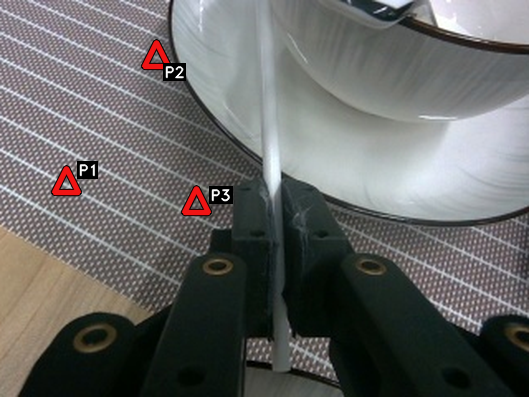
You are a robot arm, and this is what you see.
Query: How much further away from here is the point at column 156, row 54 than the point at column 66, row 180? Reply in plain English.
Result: About 3.4 centimeters further away.
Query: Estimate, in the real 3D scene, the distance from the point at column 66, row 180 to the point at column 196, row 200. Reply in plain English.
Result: They're about 5.2 centimeters apart.
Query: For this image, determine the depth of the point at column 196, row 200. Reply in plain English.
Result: Depth: 14.2 centimeters.
